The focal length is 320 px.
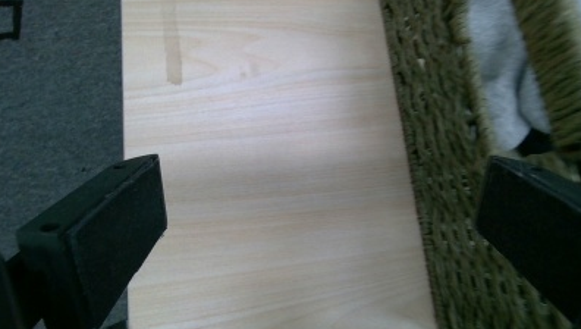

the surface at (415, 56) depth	192mm.
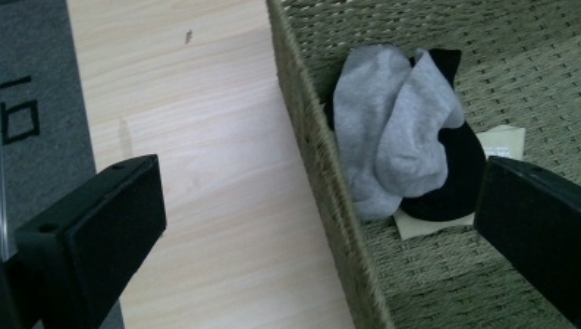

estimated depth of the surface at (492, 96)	287mm.
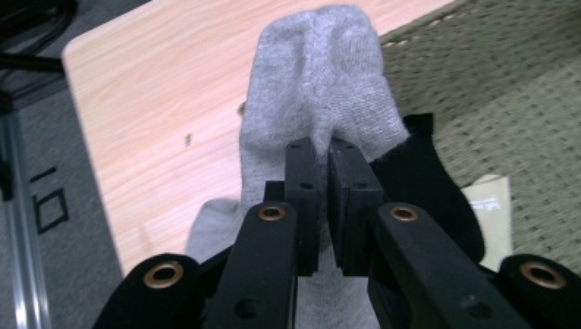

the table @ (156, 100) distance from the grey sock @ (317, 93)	313mm.
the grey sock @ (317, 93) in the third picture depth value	123mm.
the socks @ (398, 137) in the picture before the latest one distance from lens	213mm.
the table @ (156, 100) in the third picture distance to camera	381mm.
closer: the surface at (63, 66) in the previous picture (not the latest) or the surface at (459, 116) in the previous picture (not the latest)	The surface at (459, 116) in the previous picture (not the latest).
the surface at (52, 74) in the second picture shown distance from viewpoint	1048mm.
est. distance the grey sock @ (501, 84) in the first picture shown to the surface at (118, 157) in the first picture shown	859mm.
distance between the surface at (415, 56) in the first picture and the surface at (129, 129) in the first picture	182mm.
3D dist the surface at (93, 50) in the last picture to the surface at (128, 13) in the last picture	68mm.
